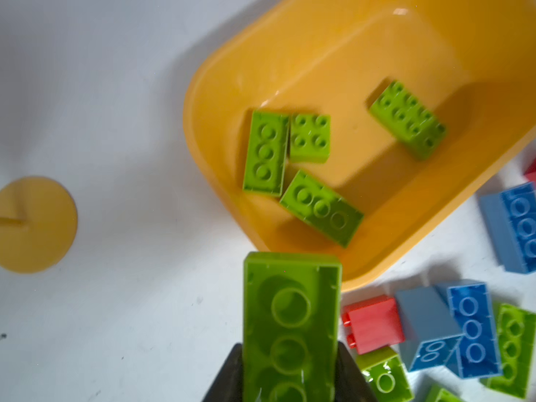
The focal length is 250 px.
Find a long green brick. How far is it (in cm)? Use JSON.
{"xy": [292, 283], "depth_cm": 7.9}
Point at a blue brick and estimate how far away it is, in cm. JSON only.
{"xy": [433, 331], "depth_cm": 17.2}
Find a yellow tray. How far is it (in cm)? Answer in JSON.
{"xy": [479, 57], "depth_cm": 20.9}
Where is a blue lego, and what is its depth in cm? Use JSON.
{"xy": [513, 214], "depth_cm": 19.9}
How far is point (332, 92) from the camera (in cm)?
21.9
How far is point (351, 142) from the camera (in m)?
0.216
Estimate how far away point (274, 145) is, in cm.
20.3
